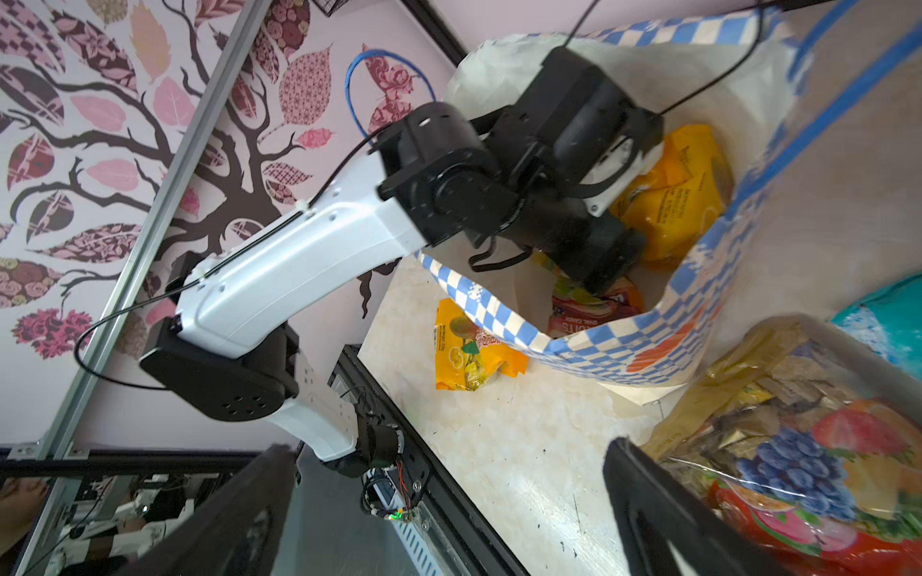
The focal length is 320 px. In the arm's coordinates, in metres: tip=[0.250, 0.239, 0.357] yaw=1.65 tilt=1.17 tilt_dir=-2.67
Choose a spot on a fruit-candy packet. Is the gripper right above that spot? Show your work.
Fruit-candy packet: pixel (798, 457)
Spot straight below the gripper: (687, 485)
Error right in the image: about 0.084 m
Error up in the image: about 0.014 m
Image right, in the arm's axes = (cos(yaw), sin(yaw)) = (cos(1.65), sin(1.65)) = (-0.079, 0.997)
Image up, in the arm's axes = (-sin(yaw), cos(yaw)) = (-0.997, -0.079)
Move = error right * image right + error up * image up = 0.084 * (-0.079, 0.997) + 0.014 * (-0.997, -0.079) = (-0.021, 0.083) m
New position = tip + move = (0.250, 0.239) + (-0.021, 0.083) = (0.229, 0.322) m
Length of the move = sqrt((-0.021)^2 + 0.083^2) = 0.086 m
Lined up (within 0.02 m)? 0.086 >= 0.02, so no
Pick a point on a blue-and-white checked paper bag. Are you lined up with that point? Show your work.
Blue-and-white checked paper bag: pixel (661, 58)
Spot straight below the gripper: (687, 485)
Error right in the image: about 0.105 m (measured in the arm's xy plane; from this camera angle, the point appears left of the landing spot)
Error up in the image: about 0.266 m
Image right, in the arm's axes = (cos(yaw), sin(yaw)) = (cos(1.65), sin(1.65)) = (-0.079, 0.997)
Image up, in the arm's axes = (-sin(yaw), cos(yaw)) = (-0.997, -0.079)
Move = error right * image right + error up * image up = 0.105 * (-0.079, 0.997) + 0.266 * (-0.997, -0.079) = (-0.273, 0.084) m
New position = tip + move = (0.250, 0.239) + (-0.273, 0.084) = (-0.023, 0.323) m
Length of the move = sqrt((-0.273)^2 + 0.084^2) = 0.286 m
Lined up (within 0.02 m)? 0.286 >= 0.02, so no
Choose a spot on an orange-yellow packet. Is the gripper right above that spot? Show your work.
Orange-yellow packet: pixel (472, 354)
Spot straight below the gripper: (687, 485)
Error right in the image: about -0.214 m
Error up in the image: about 0.153 m
Image right, in the arm's axes = (cos(yaw), sin(yaw)) = (cos(1.65), sin(1.65)) = (-0.079, 0.997)
Image up, in the arm's axes = (-sin(yaw), cos(yaw)) = (-0.997, -0.079)
Move = error right * image right + error up * image up = -0.214 * (-0.079, 0.997) + 0.153 * (-0.997, -0.079) = (-0.136, -0.225) m
New position = tip + move = (0.250, 0.239) + (-0.136, -0.225) = (0.114, 0.014) m
Length of the move = sqrt((-0.136)^2 + (-0.225)^2) = 0.263 m
Lined up (within 0.02 m)? 0.263 >= 0.02, so no
